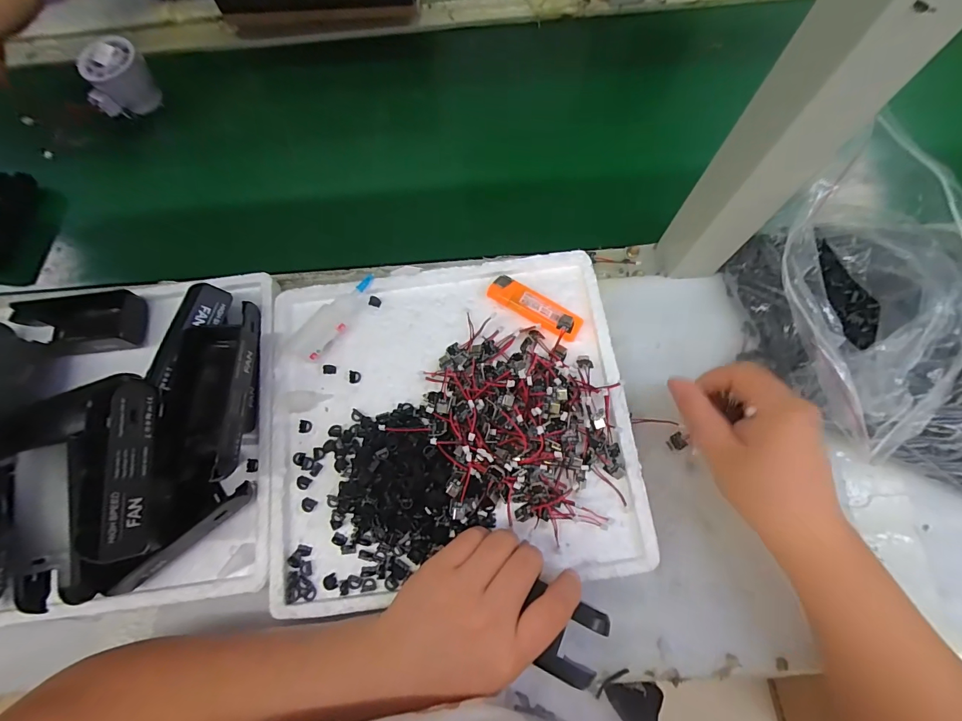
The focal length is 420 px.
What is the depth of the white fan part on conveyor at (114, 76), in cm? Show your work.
Edge pixels: (100, 37), (141, 116)
Physical size ≈ 9.8 cm
Apparent size = √((141 - 100)² + (116 - 37)²) = 89 px
Depth = focal length · physical size / apparent size = 420 · 9.8 / 89 = 46.2 cm
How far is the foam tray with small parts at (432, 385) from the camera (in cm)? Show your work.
Edge pixels: (271, 454), (638, 454)
Physical size ≈ 28.4 cm
Apparent size = 638 - 271 = 367 px
Depth = focal length · physical size / apparent size = 420 · 28.4 / 367 = 32.5 cm
